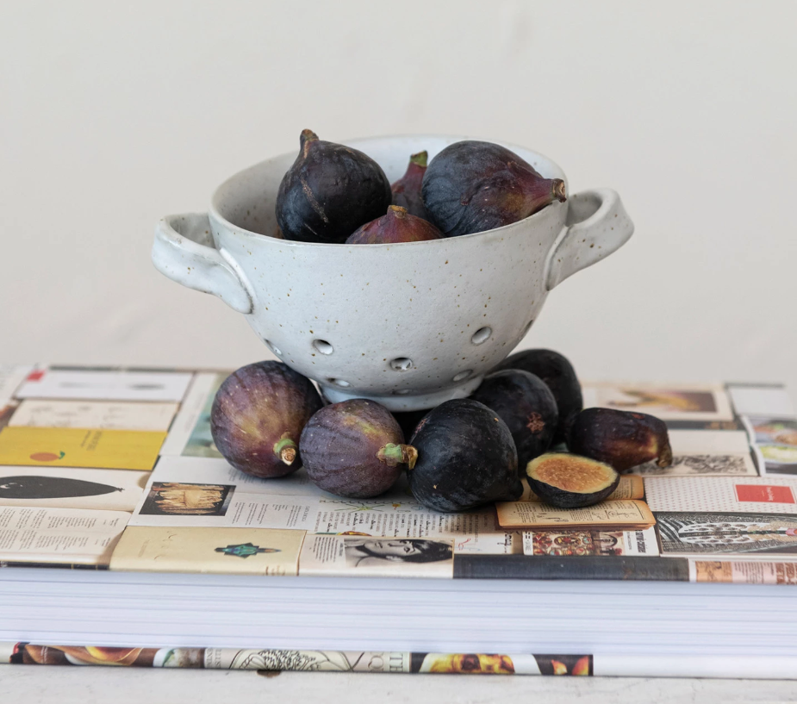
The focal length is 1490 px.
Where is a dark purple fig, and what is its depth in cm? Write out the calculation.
Location: (483, 189)
Edge pixels: (421, 189), (563, 187)
Size in pixels = sqrt((563 - 421)**2 + (189 - 187)**2) = 142 px
True size ~ 5.4 cm
Distance from the camera = focal length * true size / size in pixels = 1490 * 5.4 / 142 = 56.7 cm
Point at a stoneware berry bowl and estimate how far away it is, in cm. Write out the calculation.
Location: (387, 287)
Edge pixels: (156, 266), (611, 252)
Size in pixels = sqrt((611 - 156)**2 + (266 - 252)**2) = 455 px
True size ~ 17.6 cm
Distance from the camera = focal length * true size / size in pixels = 1490 * 17.6 / 455 = 57.6 cm
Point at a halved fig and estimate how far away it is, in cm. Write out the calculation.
Location: (570, 480)
Edge pixels: (526, 475), (617, 484)
Size in pixels = sqrt((617 - 526)**2 + (484 - 475)**2) = 91 px
True size ~ 3.6 cm
Distance from the camera = focal length * true size / size in pixels = 1490 * 3.6 / 91 = 58.9 cm
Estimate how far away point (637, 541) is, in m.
0.541
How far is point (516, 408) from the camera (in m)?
0.596
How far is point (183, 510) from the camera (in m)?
0.574
